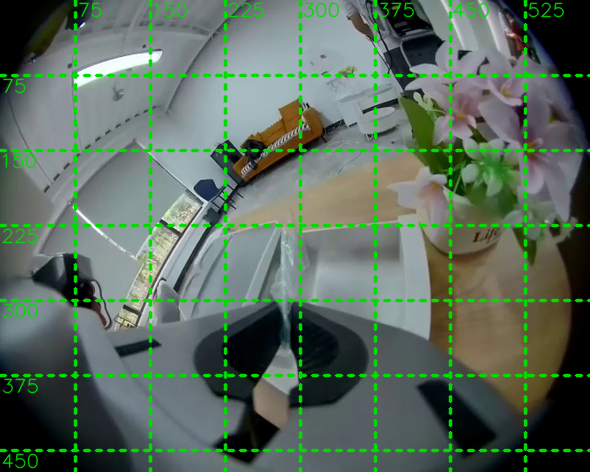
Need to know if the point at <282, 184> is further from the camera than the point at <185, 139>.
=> no
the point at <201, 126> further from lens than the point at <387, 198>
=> yes
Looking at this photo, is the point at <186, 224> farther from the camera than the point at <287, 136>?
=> yes
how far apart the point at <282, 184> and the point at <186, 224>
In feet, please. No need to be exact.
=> 8 feet
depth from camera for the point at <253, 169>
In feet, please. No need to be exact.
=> 8 feet
